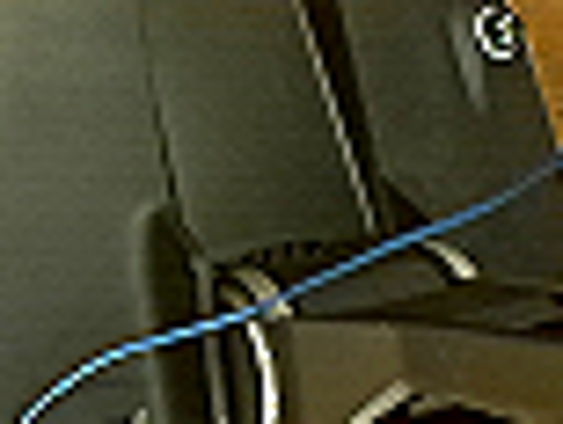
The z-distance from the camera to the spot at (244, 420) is 415 millimeters.
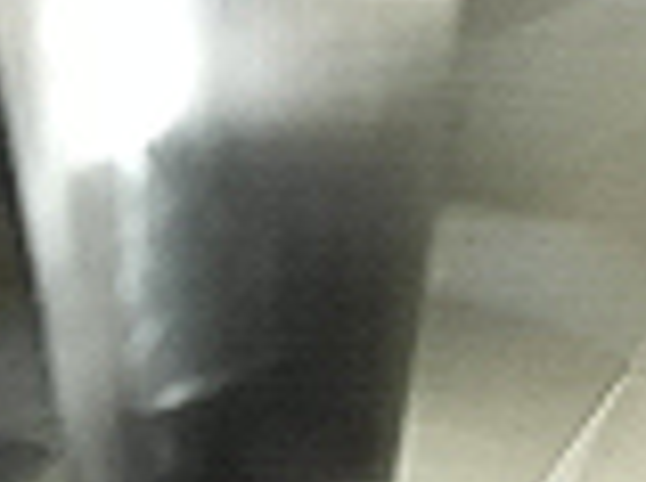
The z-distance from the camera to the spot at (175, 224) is 65 millimeters.
